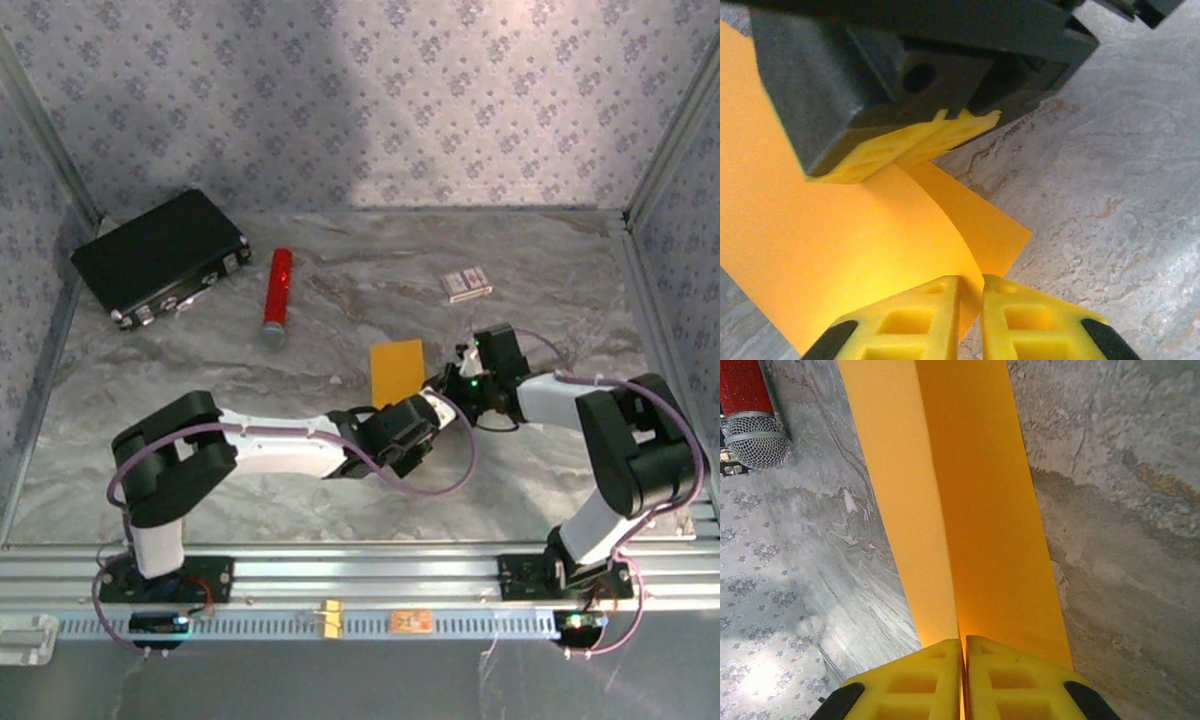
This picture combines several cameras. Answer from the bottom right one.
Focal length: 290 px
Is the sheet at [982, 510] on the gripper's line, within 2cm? No
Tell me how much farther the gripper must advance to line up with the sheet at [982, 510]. About 1.9cm
